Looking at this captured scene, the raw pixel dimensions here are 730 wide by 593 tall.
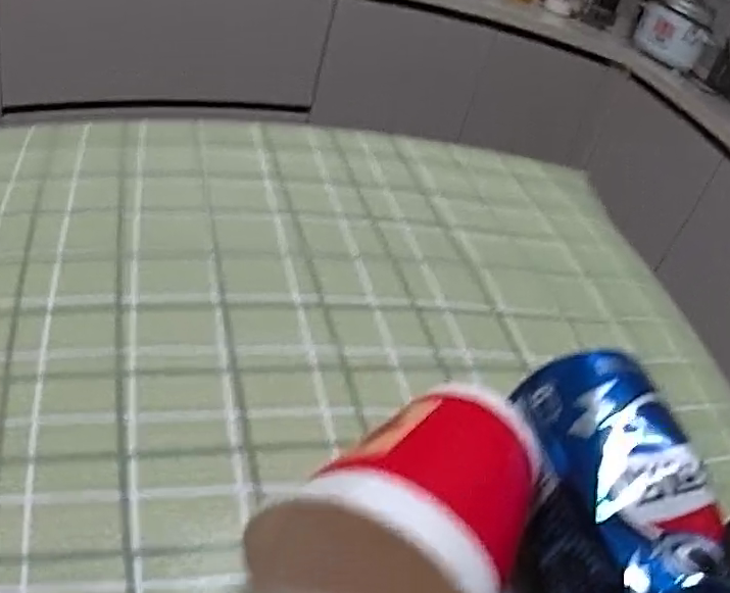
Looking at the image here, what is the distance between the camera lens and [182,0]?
128.2 cm

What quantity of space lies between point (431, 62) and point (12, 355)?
153.2 centimetres

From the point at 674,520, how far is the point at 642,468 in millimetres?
19

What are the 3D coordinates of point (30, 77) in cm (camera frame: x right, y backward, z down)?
(-75.9, -127.7, -57.5)

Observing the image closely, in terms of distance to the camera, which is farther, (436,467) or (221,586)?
(221,586)

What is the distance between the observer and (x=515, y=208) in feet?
1.37

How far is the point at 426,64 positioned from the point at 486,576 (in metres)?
1.61

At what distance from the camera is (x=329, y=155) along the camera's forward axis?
40.3 centimetres

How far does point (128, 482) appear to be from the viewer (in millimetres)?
191

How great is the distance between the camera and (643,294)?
38.2 centimetres

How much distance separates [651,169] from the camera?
5.260ft

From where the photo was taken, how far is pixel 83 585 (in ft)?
0.52

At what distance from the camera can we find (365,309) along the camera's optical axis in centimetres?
29.2

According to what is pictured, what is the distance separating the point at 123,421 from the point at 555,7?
2.02 meters

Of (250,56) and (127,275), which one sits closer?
(127,275)

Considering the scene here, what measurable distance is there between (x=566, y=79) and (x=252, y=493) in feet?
5.79

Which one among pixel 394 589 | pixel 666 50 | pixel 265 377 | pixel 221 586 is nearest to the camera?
pixel 394 589

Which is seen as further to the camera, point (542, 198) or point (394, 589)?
point (542, 198)

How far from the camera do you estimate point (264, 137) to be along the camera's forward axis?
1.330ft

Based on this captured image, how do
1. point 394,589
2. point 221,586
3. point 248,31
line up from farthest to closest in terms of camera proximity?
1. point 248,31
2. point 221,586
3. point 394,589

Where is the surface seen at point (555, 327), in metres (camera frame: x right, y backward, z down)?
(0.102, -0.325, 0.013)

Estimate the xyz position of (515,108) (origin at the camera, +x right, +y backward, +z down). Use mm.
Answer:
(433, -1728, -562)

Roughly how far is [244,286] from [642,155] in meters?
1.64
